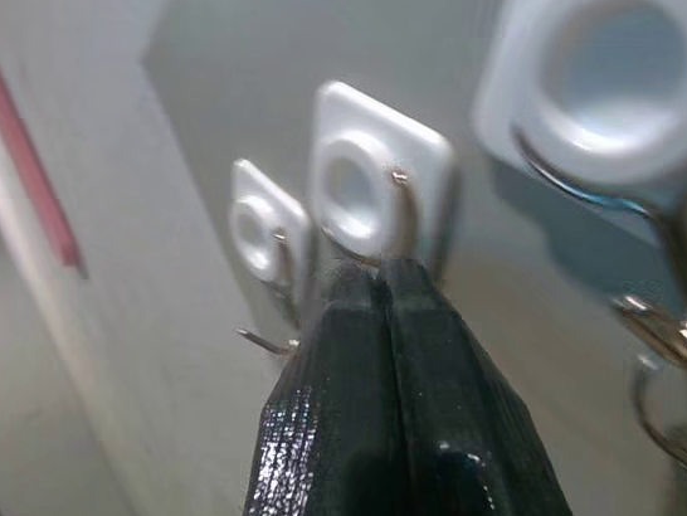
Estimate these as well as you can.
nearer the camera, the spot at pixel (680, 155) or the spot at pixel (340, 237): the spot at pixel (680, 155)
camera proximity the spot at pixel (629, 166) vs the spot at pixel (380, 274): the spot at pixel (629, 166)
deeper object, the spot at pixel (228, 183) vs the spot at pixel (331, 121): the spot at pixel (228, 183)
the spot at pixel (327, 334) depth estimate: 7.2cm
